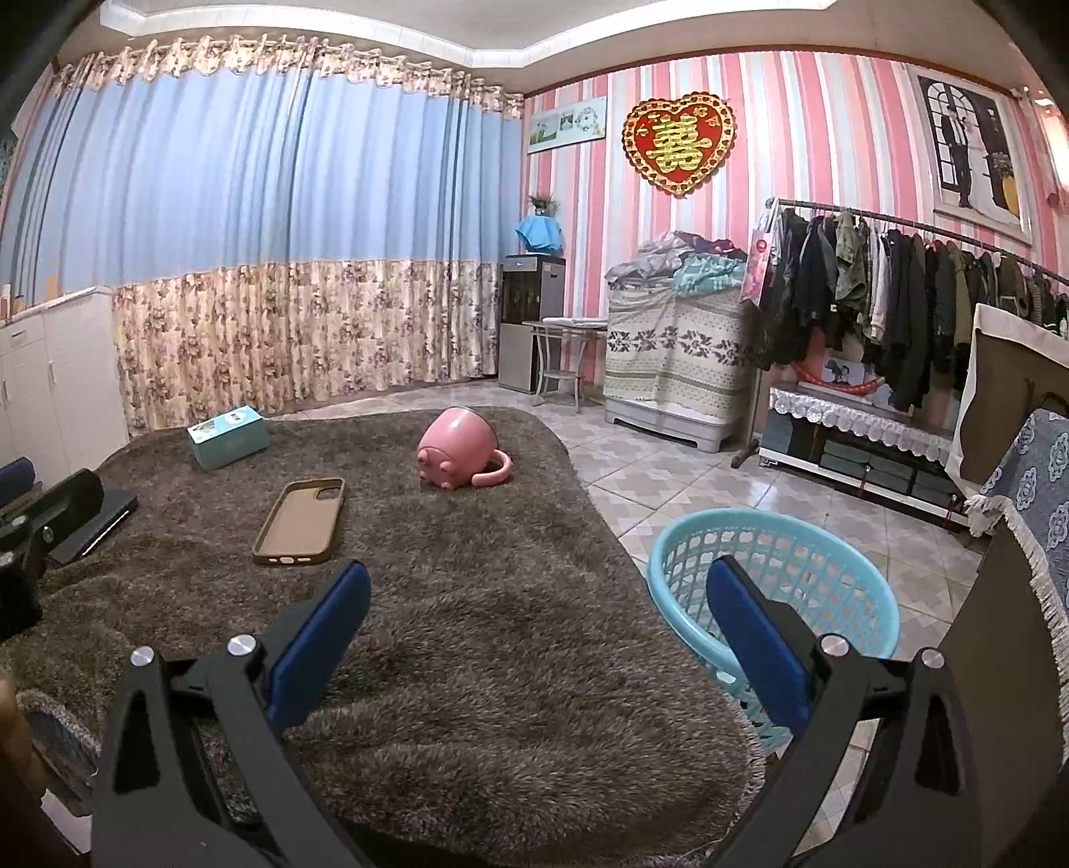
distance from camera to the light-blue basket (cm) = 39.9
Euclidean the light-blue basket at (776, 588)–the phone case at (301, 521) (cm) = 51.7
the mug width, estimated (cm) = 8.9
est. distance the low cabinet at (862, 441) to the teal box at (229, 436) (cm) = 219.5
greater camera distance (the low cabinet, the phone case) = low cabinet
